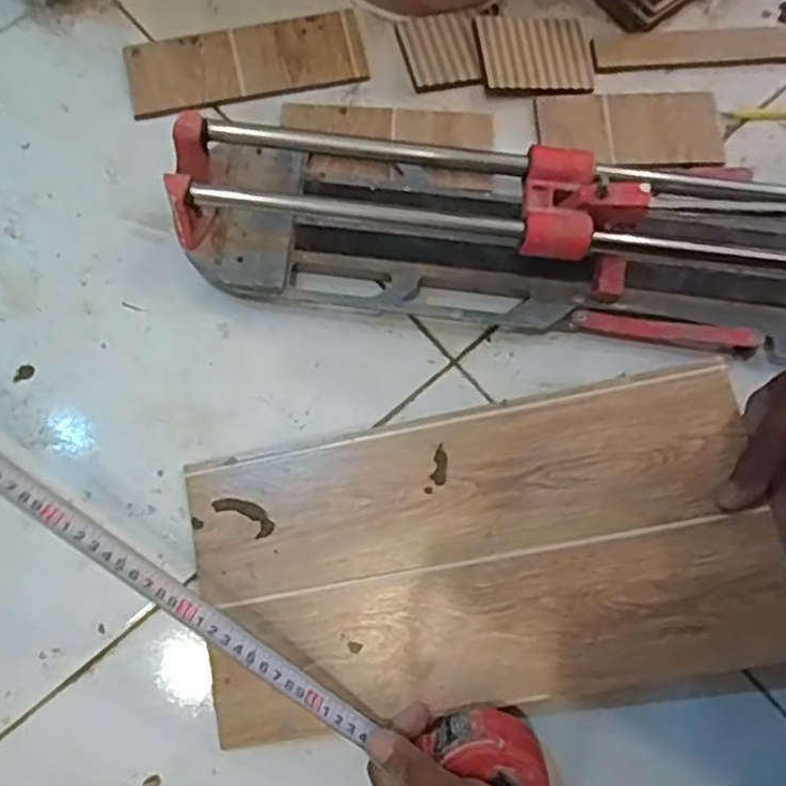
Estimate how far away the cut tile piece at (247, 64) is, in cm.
64.5
